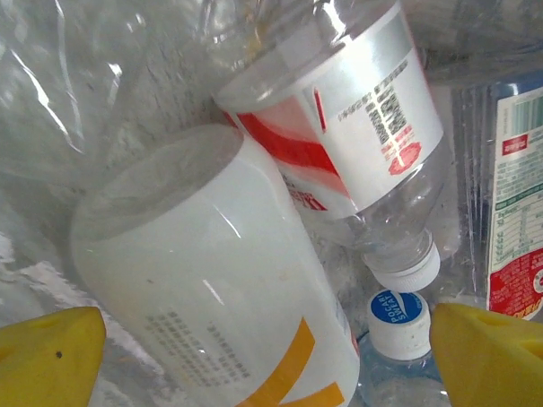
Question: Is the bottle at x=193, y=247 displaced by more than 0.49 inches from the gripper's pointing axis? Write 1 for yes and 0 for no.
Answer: 1

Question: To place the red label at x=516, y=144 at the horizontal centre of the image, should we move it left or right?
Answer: Left

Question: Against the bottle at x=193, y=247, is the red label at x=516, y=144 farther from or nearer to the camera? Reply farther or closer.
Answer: Farther

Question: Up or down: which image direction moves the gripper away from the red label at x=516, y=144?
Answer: Down

